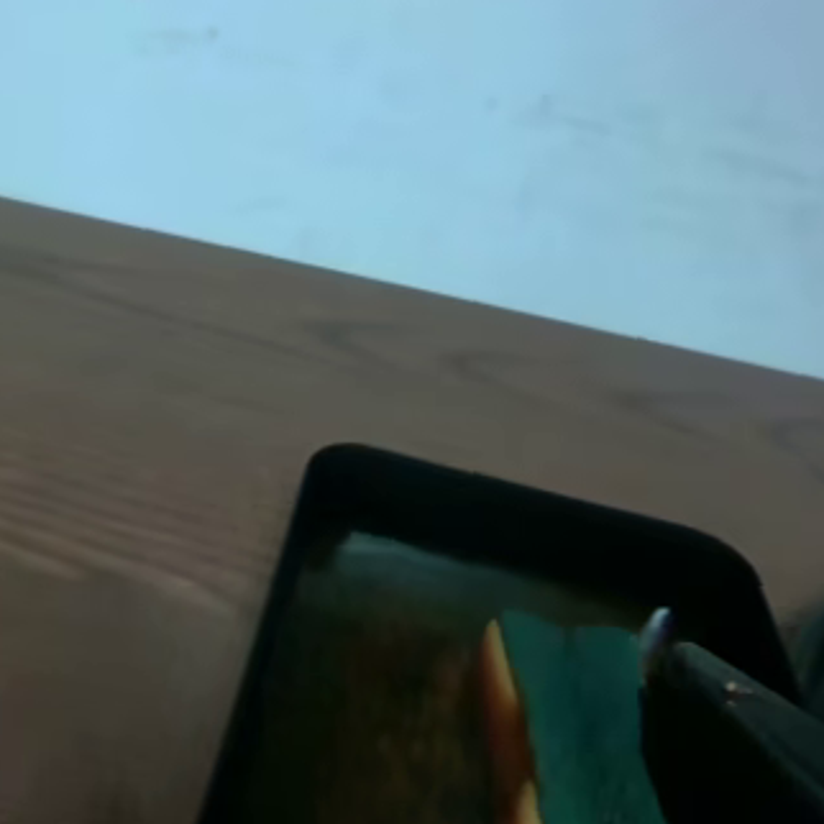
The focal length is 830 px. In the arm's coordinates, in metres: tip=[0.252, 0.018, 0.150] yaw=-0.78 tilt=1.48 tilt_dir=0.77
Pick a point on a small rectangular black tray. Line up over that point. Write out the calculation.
Small rectangular black tray: at (431, 546)
Going straight down, the gripper lands: below the image
Offset right in the image ≈ 0.080 m
Offset up in the image ≈ 0.209 m
Image right, in the arm's axes = (cos(yaw), sin(yaw)) = (cos(-0.78), sin(-0.78)) = (0.711, -0.703)
Image up, in the arm's axes = (-sin(yaw), cos(yaw)) = (0.703, 0.711)
Move = offset right × image right + offset up × image up = 0.080 × (0.711, -0.703) + 0.209 × (0.703, 0.711) = (0.204, 0.092) m
New position = tip + move = (0.252, 0.018) + (0.204, 0.092) = (0.456, 0.110) m
Length of the move = √(0.204² + 0.092²) = 0.224 m
Lined up already (within 0.02 m)? 0.224 ≥ 0.02, so no
